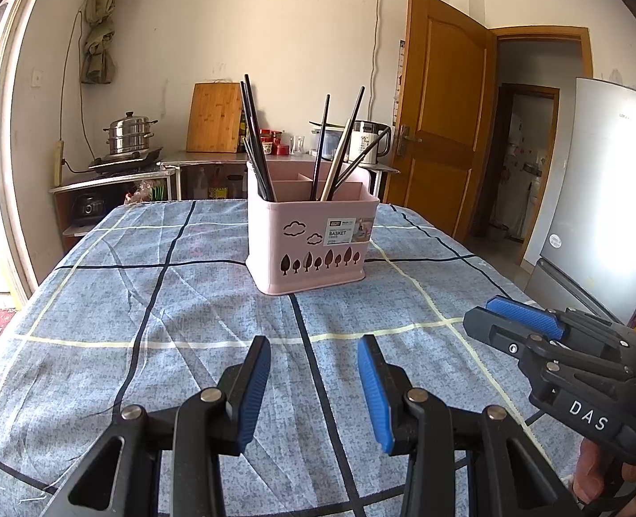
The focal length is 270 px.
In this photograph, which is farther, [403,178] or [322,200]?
[403,178]

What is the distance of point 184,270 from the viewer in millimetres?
327

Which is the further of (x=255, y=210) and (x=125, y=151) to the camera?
(x=125, y=151)

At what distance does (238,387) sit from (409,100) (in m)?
1.635

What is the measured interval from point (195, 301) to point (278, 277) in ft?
0.321

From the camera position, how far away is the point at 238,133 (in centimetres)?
141.4

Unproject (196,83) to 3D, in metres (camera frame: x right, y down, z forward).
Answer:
(-0.700, -1.038, 1.253)

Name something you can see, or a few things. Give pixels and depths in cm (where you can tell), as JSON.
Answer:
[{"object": "steel pot", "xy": [132, 133], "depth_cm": 102.6}, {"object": "cutting board", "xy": [214, 117], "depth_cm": 135.2}, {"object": "pink utensil basket", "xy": [312, 242], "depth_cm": 30.9}, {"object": "wooden door", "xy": [441, 122], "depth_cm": 140.6}, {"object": "fridge", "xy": [606, 180]}]

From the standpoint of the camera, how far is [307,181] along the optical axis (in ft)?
1.049

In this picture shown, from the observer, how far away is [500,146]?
260.4cm

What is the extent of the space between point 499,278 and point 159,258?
0.549 m

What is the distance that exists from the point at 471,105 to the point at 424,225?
1.418m

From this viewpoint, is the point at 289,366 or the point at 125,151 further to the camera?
the point at 125,151

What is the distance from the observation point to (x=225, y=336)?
0.784ft

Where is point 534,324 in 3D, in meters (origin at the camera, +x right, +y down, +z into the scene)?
(0.139, 0.040, 0.131)

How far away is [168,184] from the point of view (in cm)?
108.5

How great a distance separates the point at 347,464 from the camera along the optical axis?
0.472 ft

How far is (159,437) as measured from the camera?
0.057 metres
